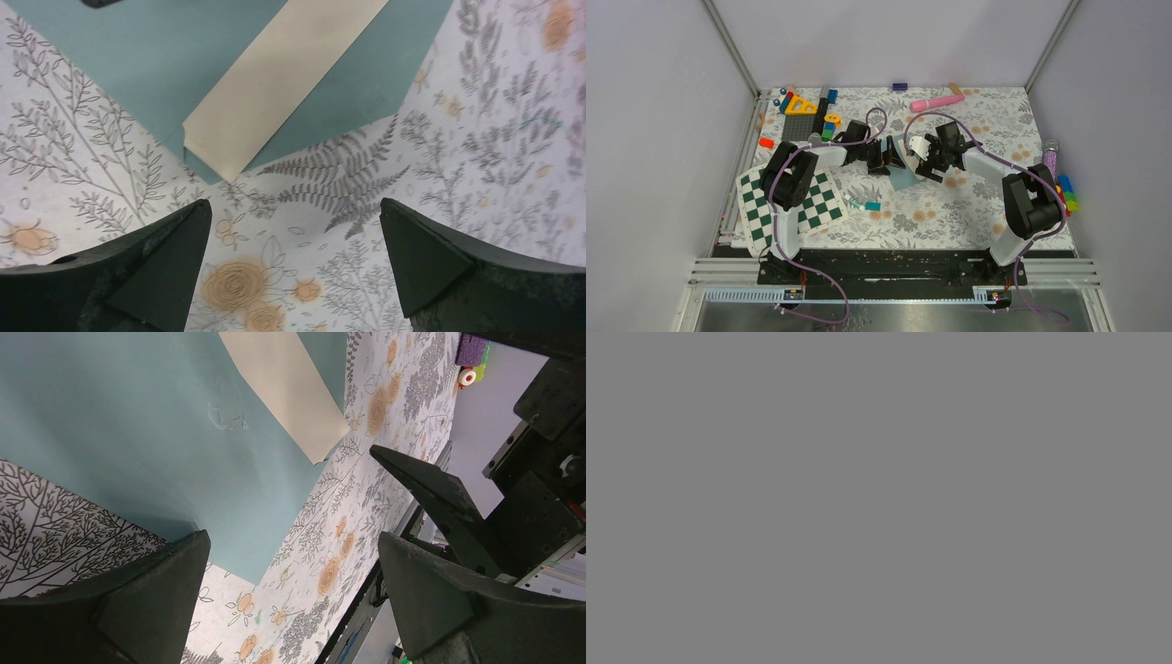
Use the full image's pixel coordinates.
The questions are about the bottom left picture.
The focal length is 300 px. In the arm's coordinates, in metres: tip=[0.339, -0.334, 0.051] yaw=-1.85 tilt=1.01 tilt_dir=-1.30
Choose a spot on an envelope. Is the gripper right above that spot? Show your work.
Envelope: pixel (138, 436)
Where the gripper would land: (236, 517)
Offset right in the image ≈ -0.047 m
Offset up in the image ≈ 0.054 m
Image right, in the arm's axes = (cos(yaw), sin(yaw)) = (cos(-1.85), sin(-1.85)) = (-0.276, -0.961)
Image up, in the arm's axes = (-sin(yaw), cos(yaw)) = (0.961, -0.276)
Move = offset right · image right + offset up · image up = -0.047 · (-0.276, -0.961) + 0.054 · (0.961, -0.276) = (0.065, 0.030) m
New position = tip + move = (0.339, -0.334) + (0.065, 0.030) = (0.404, -0.304) m
Length of the move = √(0.065² + 0.030²) = 0.072 m
Lined up (within 0.02 m)? 0.072 ≥ 0.02, so no
